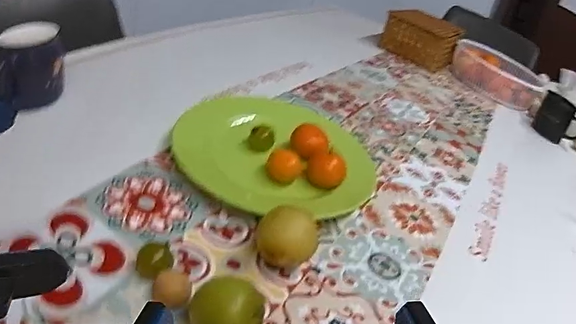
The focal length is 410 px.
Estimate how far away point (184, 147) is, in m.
0.40
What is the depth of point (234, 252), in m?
0.33
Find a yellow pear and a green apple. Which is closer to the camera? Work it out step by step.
Yellow pear: pixel (286, 235), depth ~ 31.0 cm
Green apple: pixel (226, 312), depth ~ 24.0 cm
Depths: 24.0 < 31.0
Closer: green apple
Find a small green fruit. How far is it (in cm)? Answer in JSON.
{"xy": [153, 258], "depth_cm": 28.2}
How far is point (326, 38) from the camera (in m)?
0.88
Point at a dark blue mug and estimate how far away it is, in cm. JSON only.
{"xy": [31, 64], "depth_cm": 38.6}
